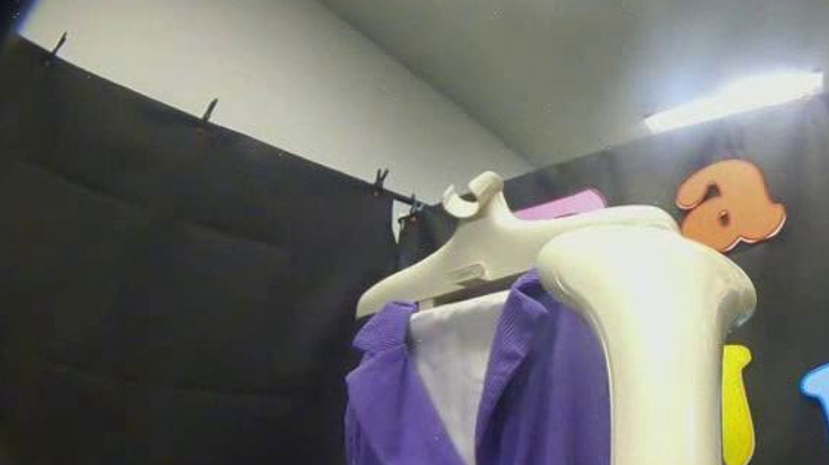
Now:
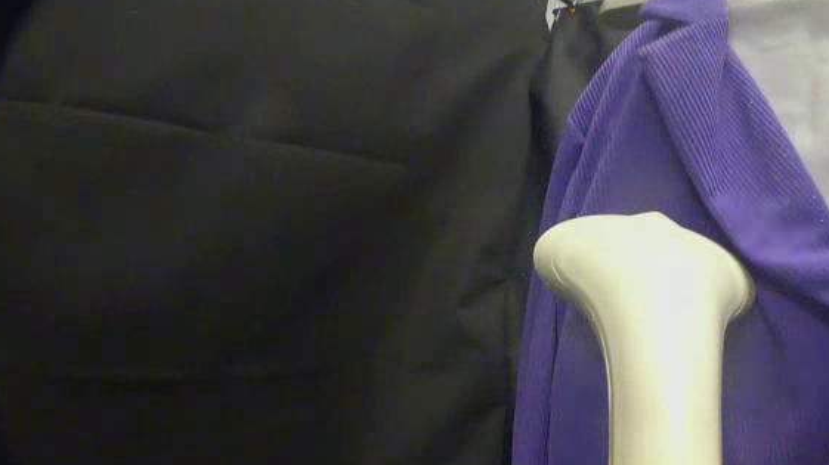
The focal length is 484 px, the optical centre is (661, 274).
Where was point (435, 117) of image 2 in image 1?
[307, 351]
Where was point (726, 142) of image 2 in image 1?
[401, 454]
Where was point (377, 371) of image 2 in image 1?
out of view
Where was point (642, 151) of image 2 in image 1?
[371, 454]
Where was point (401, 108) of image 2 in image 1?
[278, 349]
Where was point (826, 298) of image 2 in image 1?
out of view
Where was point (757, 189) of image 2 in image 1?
out of view
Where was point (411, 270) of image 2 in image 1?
out of view
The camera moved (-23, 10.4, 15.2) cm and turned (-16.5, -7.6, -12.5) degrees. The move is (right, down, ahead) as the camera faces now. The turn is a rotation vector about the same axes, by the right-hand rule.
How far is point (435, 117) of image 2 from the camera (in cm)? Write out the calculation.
Same point in image 1: (307, 351)
Lens distortion: too large to triangulate
Depth ≈ 75.3 cm
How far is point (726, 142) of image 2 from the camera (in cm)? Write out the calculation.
Same point in image 1: (401, 454)
Lens distortion: too large to triangulate
Depth ≈ 25.2 cm
